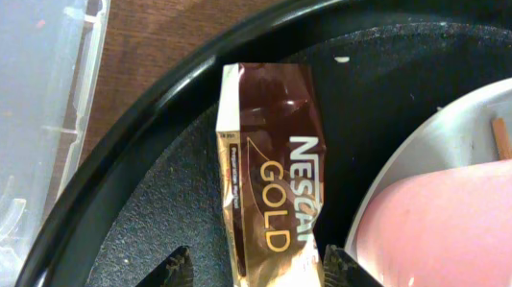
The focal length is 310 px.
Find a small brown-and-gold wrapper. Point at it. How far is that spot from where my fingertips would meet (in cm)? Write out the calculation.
Where the fingertips would meet: pixel (258, 261), depth ~ 9.5 cm
Small brown-and-gold wrapper: pixel (272, 149), depth ~ 10.4 cm
Ahead = object depth - fingertip depth = 10.4 - 9.5 = 0.9 cm
Right of the fingertips ~ 0.5 cm
Down from the fingertips ~ -3.4 cm
Total distance = sqrt(ahead**2 + right**2 + down**2) = sqrt(0.9**2 + 0.5**2 + (-3.4)**2) = 3.6 cm
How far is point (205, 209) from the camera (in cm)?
13.0
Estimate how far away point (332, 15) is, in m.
0.126
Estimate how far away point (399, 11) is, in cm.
13.3
